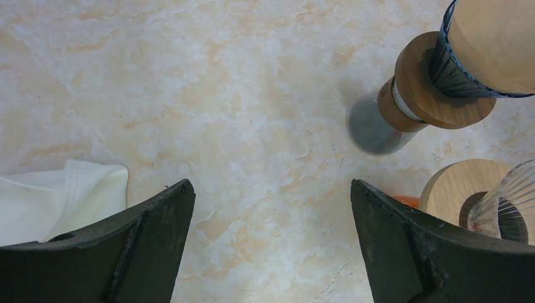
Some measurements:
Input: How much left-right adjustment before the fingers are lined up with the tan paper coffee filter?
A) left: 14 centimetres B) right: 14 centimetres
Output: B
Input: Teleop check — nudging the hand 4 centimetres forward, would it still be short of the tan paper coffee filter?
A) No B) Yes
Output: B
